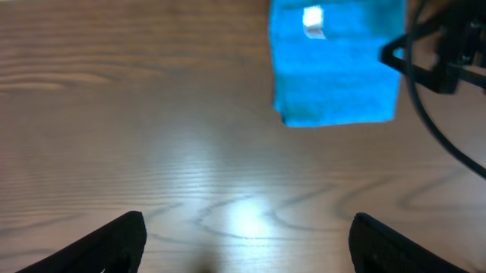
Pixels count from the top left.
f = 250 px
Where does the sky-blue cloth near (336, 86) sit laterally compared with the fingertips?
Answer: 11.0 centimetres to the right
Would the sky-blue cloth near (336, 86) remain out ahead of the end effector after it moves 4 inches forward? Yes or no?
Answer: yes
